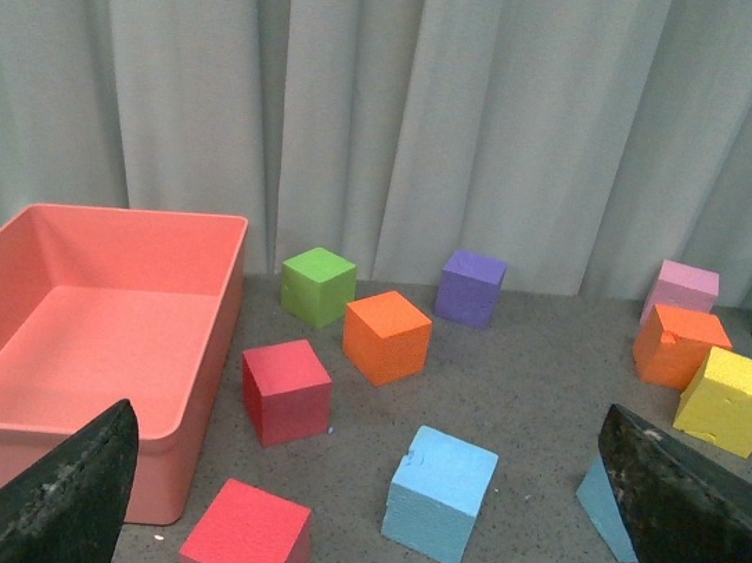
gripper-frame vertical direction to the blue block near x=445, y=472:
down
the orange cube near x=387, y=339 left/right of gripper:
right
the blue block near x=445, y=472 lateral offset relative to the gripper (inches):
right by 3.1
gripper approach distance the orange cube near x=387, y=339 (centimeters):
35.2
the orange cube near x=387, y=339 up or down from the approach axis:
down
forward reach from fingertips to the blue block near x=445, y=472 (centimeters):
19.3
